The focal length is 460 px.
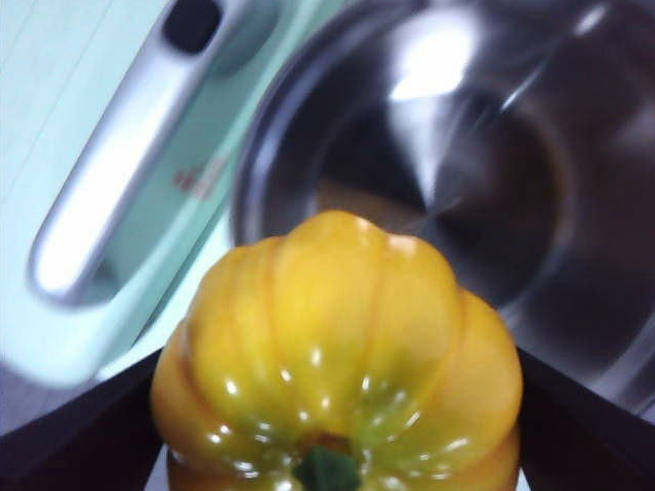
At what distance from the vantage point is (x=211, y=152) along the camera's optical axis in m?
0.196

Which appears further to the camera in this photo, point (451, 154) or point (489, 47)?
point (451, 154)

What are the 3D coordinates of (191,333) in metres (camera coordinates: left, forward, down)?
(0.027, 0.094, 0.018)

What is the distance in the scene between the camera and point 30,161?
198 millimetres

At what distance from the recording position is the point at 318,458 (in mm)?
83

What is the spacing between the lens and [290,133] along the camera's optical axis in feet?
0.522

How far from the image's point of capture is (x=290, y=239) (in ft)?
0.317

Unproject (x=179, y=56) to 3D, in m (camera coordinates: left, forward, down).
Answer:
(0.048, 0.154, -0.062)

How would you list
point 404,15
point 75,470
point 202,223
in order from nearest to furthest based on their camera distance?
point 75,470 < point 404,15 < point 202,223

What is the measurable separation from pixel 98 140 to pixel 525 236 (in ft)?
0.546

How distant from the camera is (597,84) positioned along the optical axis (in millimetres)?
154

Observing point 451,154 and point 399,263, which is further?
point 451,154

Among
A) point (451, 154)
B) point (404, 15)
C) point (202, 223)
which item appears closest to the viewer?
point (404, 15)

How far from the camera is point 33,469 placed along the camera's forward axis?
71 millimetres

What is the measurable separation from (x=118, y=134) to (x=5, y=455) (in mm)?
114

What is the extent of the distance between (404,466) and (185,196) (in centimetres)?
15.0

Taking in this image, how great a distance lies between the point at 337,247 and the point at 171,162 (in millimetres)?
125

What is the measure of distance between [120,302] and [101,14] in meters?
0.118

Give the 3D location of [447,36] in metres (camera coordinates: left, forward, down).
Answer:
(-0.043, 0.166, -0.075)

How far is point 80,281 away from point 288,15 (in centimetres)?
12.8

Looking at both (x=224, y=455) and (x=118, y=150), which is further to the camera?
(x=118, y=150)

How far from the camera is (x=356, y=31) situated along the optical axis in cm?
15.9

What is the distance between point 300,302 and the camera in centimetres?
8.6
